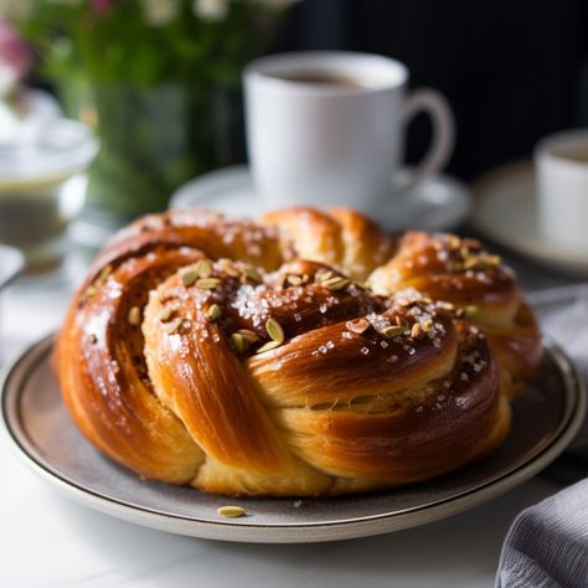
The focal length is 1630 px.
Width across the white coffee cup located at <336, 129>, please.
7.7 cm.
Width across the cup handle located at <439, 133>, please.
2.7 cm.
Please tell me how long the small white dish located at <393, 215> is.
15.5 cm.
